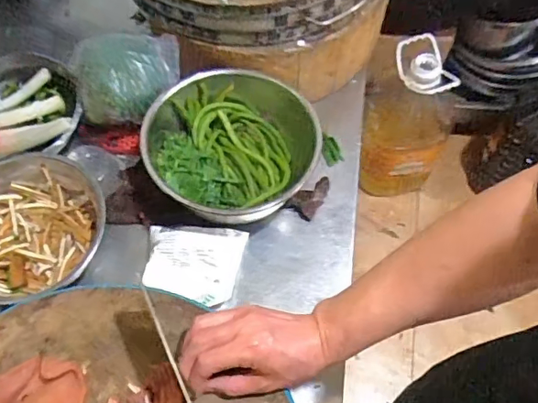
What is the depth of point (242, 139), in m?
0.683
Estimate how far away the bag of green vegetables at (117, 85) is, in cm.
75.2
